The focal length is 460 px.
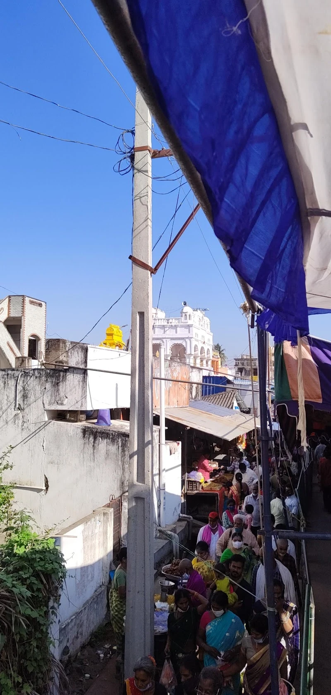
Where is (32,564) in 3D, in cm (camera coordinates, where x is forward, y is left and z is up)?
(505, 144, -237)

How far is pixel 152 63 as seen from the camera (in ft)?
3.92

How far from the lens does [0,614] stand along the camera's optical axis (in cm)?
438

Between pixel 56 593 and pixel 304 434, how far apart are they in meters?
3.99

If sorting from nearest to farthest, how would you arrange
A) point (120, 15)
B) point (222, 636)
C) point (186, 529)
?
point (120, 15) → point (222, 636) → point (186, 529)

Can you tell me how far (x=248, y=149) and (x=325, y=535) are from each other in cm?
218

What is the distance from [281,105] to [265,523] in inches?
103

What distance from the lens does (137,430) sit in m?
5.48

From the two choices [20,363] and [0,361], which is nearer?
[20,363]

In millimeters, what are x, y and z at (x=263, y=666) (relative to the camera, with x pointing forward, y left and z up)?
(3742, -793, -2571)

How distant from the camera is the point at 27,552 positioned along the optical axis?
201 inches

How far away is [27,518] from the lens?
244 inches

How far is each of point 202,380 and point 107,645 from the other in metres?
25.9

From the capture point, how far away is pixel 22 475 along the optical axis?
1138cm

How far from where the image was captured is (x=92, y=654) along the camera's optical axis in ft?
20.5

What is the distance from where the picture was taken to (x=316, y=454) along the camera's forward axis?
1705cm

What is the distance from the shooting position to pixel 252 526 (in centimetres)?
840

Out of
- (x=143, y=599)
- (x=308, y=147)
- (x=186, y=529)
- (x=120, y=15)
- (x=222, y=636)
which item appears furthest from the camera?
(x=186, y=529)

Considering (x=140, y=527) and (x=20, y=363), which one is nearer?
(x=140, y=527)

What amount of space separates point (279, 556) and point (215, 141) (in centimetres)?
560

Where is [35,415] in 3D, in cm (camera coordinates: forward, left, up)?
(1149, 321, -168)

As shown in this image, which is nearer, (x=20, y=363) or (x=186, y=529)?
(x=186, y=529)

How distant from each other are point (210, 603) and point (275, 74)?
4.93 m
